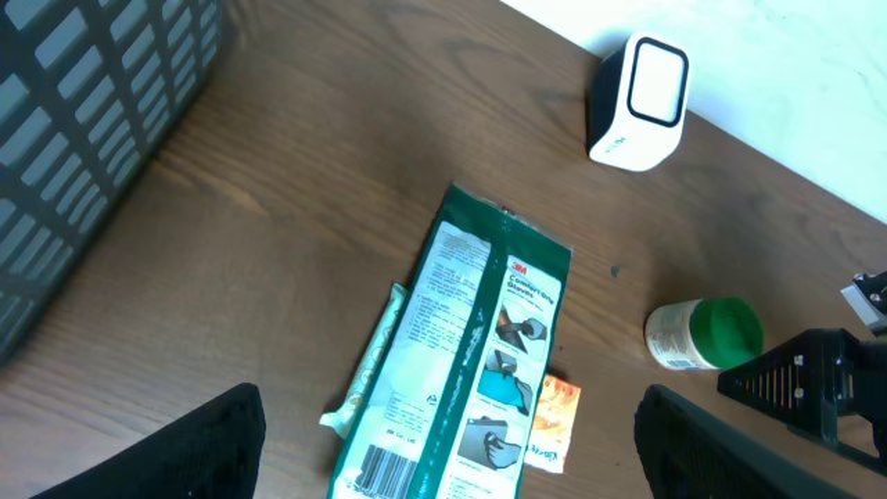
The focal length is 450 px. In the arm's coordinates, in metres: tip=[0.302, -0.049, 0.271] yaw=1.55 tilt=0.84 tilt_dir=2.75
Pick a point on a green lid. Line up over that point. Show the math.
Green lid: at (725, 326)
Spot straight below the gripper: (307, 396)
Error right in the image: about 0.348 m
Error up in the image: about 0.063 m
Image right, in the arm's axes = (cos(yaw), sin(yaw)) = (cos(1.55), sin(1.55)) = (0.021, 1.000)
Image up, in the arm's axes = (-sin(yaw), cos(yaw)) = (-1.000, 0.021)
Move = error right * image right + error up * image up = 0.348 * (0.021, 1.000) + 0.063 * (-1.000, 0.021) = (-0.056, 0.349) m
Target = tip + move = (0.302, -0.049) + (-0.056, 0.349) = (0.246, 0.300) m
Length of the move = sqrt((-0.056)^2 + 0.349^2) = 0.353 m
Already lined up (within 0.02 m)? 0.353 >= 0.02, so no
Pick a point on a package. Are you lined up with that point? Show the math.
Package: at (435, 444)
Spot straight below the gripper: (307, 396)
Error right in the image: about 0.089 m
Error up in the image: about -0.032 m
Image right, in the arm's axes = (cos(yaw), sin(yaw)) = (cos(1.55), sin(1.55)) = (0.021, 1.000)
Image up, in the arm's axes = (-sin(yaw), cos(yaw)) = (-1.000, 0.021)
Move = error right * image right + error up * image up = 0.089 * (0.021, 1.000) + (-0.032) * (-1.000, 0.021) = (0.034, 0.088) m
Target = tip + move = (0.302, -0.049) + (0.034, 0.088) = (0.336, 0.039) m
Length of the move = sqrt(0.034^2 + 0.088^2) = 0.094 m
Lined up (within 0.02 m)? 0.094 >= 0.02, so no
